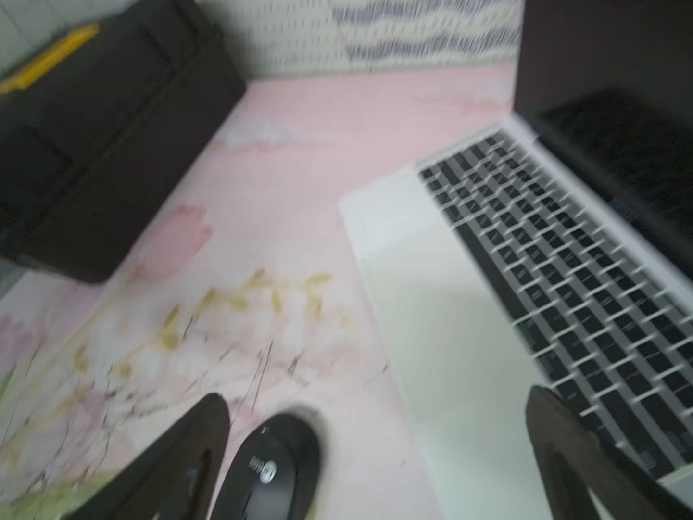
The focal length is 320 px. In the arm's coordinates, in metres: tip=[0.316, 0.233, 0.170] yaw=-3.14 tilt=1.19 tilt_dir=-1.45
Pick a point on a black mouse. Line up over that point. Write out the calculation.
Black mouse: pixel (270, 480)
Spot straight below the gripper: (441, 472)
Offset right in the image: about -0.109 m
Offset up in the image: about -0.005 m
Image right, in the arm's axes = (cos(yaw), sin(yaw)) = (cos(-3.14), sin(-3.14)) = (-1.000, -0.002)
Image up, in the arm's axes = (-sin(yaw), cos(yaw)) = (0.002, -1.000)
Move = offset right * image right + offset up * image up = -0.109 * (-1.000, -0.002) + (-0.005) * (0.002, -1.000) = (0.109, 0.005) m
Target = tip + move = (0.316, 0.233) + (0.109, 0.005) = (0.425, 0.238) m
Length of the move = sqrt(0.109^2 + 0.005^2) = 0.109 m
Lined up before the move (within 0.02 m)? 0.109 >= 0.02, so no
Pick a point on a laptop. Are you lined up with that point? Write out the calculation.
Laptop: pixel (604, 252)
Spot straight below the gripper: (441, 472)
Offset right in the image: about 0.142 m
Offset up in the image: about 0.126 m
Image right, in the arm's axes = (cos(yaw), sin(yaw)) = (cos(-3.14), sin(-3.14)) = (-1.000, -0.002)
Image up, in the arm's axes = (-sin(yaw), cos(yaw)) = (0.002, -1.000)
Move = offset right * image right + offset up * image up = 0.142 * (-1.000, -0.002) + 0.126 * (0.002, -1.000) = (-0.142, -0.126) m
Target = tip + move = (0.316, 0.233) + (-0.142, -0.126) = (0.174, 0.107) m
Length of the move = sqrt((-0.142)^2 + (-0.126)^2) = 0.190 m
Lined up (within 0.02 m)? 0.190 >= 0.02, so no
